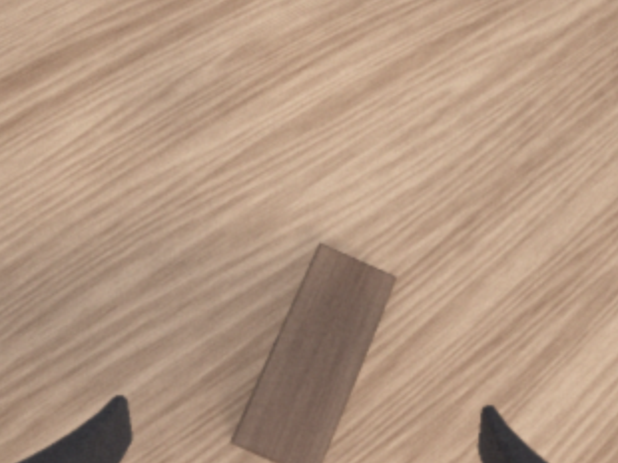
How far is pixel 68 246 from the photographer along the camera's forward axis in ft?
0.807

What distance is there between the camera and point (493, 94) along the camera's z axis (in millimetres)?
295

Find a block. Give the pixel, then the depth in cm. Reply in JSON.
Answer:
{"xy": [313, 362], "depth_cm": 21.2}

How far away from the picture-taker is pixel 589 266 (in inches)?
10.69

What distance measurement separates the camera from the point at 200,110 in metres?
0.272

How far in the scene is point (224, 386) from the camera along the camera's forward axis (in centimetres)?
23.7
